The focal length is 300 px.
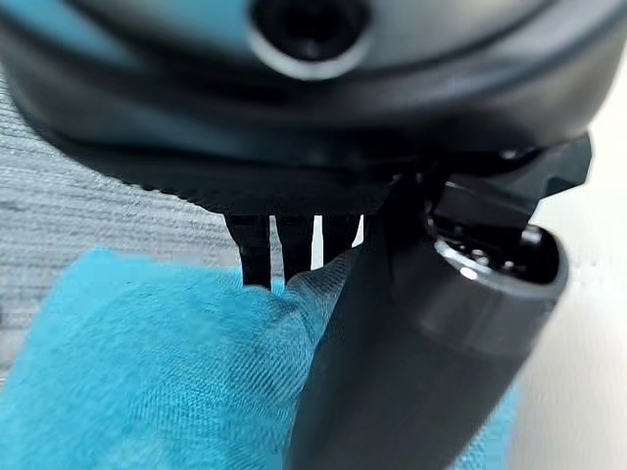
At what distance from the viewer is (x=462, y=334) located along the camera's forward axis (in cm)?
5.9

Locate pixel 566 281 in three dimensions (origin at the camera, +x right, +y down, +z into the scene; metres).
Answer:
(0.049, 0.007, 0.061)

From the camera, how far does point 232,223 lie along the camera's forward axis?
0.114 m

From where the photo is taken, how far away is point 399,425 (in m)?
0.074

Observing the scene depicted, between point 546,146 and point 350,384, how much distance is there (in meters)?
0.072

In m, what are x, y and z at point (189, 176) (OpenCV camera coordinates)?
(-0.031, -0.016, 0.067)

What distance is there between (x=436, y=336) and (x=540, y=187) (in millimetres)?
39

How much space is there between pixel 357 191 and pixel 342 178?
0.035 feet

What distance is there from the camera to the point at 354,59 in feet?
0.153

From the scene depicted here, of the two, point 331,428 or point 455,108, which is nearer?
point 455,108

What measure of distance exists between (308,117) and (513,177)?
44mm

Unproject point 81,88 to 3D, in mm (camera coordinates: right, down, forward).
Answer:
(-41, -26, 49)

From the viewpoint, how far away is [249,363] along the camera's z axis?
0.102 meters

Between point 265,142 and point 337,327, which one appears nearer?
point 265,142

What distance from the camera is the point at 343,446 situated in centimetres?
8.4

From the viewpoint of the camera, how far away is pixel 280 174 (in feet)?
0.217

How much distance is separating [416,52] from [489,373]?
0.063 meters

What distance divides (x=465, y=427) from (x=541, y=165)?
2.49 inches

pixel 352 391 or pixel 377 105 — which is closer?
pixel 377 105

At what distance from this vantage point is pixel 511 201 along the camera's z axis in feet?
0.202

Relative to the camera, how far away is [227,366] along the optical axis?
0.338 feet
